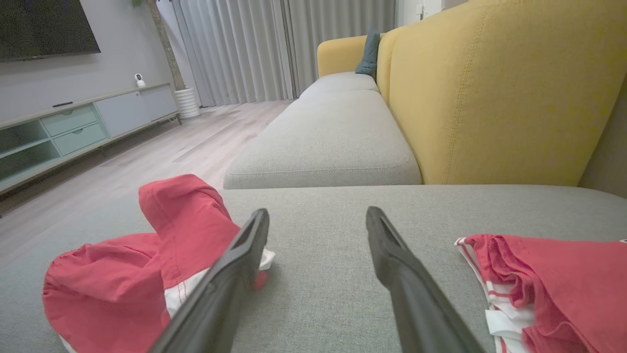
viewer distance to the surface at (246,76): 12 feet
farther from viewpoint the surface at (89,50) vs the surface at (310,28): the surface at (310,28)
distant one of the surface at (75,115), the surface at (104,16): the surface at (104,16)
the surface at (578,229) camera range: 1 foot
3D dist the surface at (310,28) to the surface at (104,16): 8 feet
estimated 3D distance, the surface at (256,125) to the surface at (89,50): 5 feet
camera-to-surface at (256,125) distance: 8 feet
